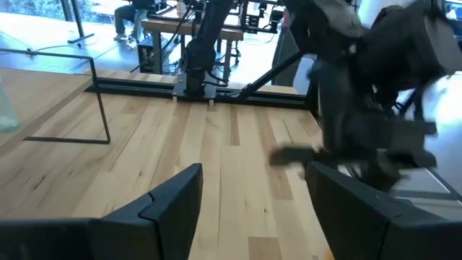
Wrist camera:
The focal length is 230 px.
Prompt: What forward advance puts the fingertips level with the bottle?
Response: 151 millimetres.

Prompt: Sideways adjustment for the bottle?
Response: Left: 263 millimetres.

